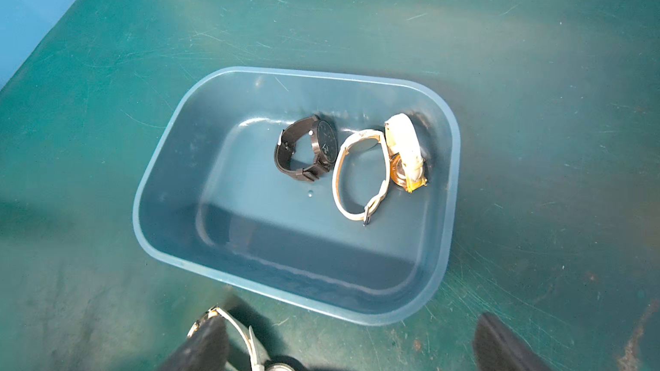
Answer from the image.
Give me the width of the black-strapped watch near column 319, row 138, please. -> 60 mm.
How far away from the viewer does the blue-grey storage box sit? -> 283 mm.
